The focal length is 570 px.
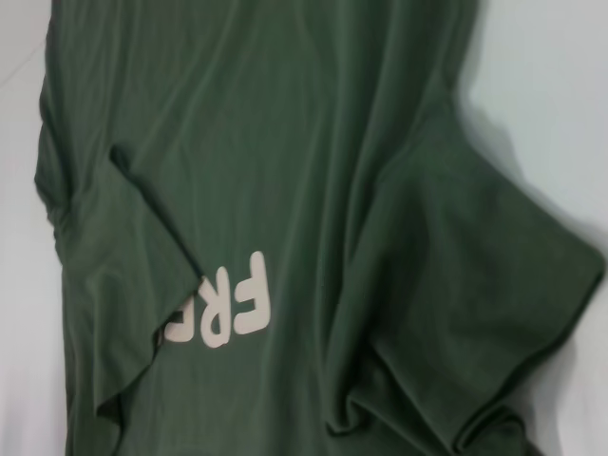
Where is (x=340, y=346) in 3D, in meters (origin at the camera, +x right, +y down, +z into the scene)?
(0.014, 0.054, 0.267)

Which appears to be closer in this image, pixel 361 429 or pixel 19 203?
pixel 361 429

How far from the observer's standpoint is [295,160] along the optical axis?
336mm

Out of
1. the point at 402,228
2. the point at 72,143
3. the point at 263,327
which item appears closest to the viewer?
the point at 402,228

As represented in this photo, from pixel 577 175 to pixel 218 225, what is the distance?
0.230 m

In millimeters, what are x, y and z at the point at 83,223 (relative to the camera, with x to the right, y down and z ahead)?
(-198, -6, 506)

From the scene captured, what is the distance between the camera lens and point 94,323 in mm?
461

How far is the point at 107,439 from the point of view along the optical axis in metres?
0.449

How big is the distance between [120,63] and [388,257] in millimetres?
353

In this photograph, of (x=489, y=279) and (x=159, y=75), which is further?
(x=159, y=75)

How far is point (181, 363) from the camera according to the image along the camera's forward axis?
1.309 ft

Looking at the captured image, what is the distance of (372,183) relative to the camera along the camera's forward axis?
0.904 feet

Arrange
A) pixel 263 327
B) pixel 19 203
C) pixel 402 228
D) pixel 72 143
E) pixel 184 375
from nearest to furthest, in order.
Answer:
pixel 402 228 → pixel 263 327 → pixel 184 375 → pixel 72 143 → pixel 19 203

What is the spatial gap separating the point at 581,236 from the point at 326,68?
168mm

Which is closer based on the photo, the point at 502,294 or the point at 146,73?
the point at 502,294

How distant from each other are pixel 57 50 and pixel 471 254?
52.1 centimetres

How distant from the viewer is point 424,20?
0.883 ft

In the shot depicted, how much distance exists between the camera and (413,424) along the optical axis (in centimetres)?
25.5

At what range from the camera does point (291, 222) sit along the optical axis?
331 mm

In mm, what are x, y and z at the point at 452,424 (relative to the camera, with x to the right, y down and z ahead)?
(60, 81, 243)

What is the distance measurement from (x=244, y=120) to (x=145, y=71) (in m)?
0.149

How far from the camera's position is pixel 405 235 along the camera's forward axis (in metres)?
0.265

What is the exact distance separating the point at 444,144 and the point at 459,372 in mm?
100
